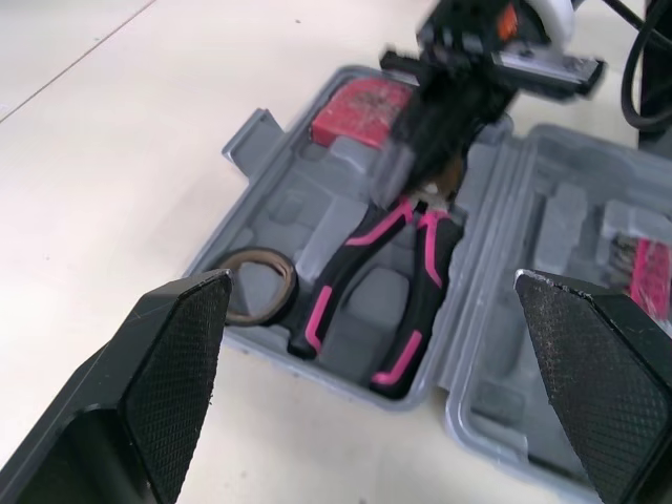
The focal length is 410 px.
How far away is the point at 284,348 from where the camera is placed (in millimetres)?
179

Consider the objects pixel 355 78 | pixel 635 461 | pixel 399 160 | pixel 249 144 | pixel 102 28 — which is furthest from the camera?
pixel 102 28

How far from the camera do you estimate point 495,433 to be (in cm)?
16.0

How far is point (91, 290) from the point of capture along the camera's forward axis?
0.205 m

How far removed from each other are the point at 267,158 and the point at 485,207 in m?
0.122

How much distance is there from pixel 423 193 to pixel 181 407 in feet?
0.592

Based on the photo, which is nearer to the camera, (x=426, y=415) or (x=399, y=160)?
(x=426, y=415)

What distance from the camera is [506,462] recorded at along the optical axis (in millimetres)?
151

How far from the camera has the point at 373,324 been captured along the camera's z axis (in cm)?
19.4

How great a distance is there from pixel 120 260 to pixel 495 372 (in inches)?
7.55

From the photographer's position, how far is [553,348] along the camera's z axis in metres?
0.085

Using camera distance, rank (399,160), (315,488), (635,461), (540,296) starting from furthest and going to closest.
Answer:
(399,160) → (315,488) → (540,296) → (635,461)

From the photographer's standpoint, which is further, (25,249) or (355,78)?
(355,78)

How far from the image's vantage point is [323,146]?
0.249 m

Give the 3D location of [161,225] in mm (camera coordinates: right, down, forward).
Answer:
(-97, -14, 226)

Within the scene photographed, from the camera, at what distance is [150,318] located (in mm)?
70

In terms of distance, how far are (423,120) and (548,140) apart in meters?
0.099

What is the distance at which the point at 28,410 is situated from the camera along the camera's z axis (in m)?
0.174

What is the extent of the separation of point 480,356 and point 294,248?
0.335ft

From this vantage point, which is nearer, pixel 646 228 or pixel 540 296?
pixel 540 296

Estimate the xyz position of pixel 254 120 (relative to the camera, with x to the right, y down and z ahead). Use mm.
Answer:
(-46, -72, 229)

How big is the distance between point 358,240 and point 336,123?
0.083 meters

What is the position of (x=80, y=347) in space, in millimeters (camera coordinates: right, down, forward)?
(-119, 44, 189)
